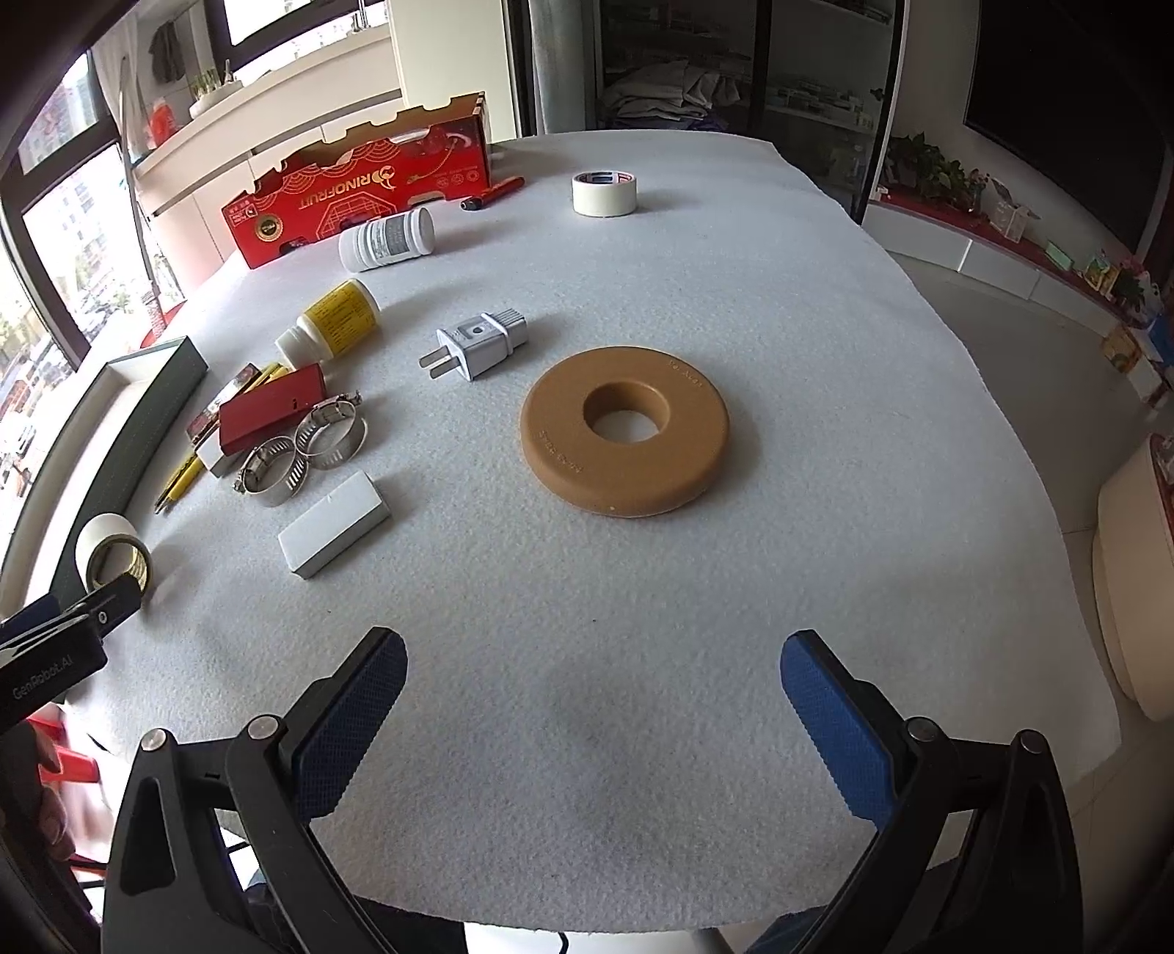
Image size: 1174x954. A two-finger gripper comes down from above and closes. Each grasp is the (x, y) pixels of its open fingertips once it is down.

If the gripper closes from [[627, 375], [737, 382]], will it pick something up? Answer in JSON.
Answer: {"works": false, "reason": "finger_hits_object"}

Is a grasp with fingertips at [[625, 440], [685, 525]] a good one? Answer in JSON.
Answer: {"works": true}

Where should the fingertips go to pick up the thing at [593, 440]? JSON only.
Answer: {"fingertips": [[626, 434], [748, 440]]}

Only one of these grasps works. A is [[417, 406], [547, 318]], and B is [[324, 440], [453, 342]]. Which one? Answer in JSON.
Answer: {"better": "A", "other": "finger_hits_object"}

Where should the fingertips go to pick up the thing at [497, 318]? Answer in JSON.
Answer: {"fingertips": [[420, 354], [535, 348]]}

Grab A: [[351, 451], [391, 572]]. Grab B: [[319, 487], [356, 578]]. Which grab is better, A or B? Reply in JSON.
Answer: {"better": "B", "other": "blocked"}

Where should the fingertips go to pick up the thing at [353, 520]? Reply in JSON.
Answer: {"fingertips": [[319, 494], [354, 567]]}

